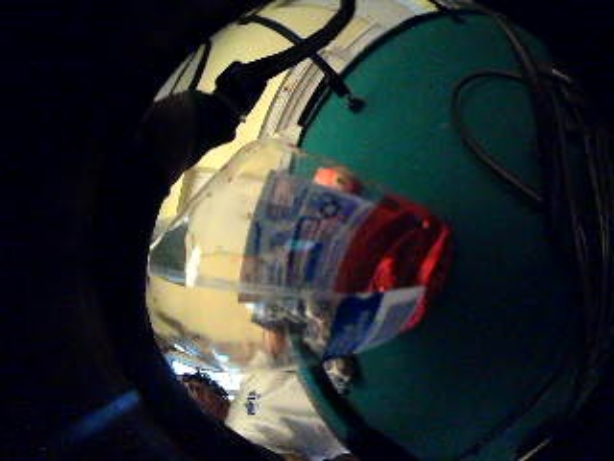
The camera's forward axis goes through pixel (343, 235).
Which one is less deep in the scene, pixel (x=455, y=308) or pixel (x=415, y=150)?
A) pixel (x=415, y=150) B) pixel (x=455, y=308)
B
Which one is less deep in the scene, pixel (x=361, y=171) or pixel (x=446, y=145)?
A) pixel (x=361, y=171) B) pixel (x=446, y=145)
B
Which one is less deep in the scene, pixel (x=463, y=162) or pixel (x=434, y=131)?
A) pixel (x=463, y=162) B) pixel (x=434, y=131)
A
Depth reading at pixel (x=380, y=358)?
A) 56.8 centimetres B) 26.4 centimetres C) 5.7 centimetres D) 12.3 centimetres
D
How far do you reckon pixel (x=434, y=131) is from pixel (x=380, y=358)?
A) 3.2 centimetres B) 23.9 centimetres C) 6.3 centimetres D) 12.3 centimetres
B
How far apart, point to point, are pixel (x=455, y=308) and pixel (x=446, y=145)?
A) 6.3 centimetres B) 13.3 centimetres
B
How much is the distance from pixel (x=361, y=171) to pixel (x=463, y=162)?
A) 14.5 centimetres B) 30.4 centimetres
A
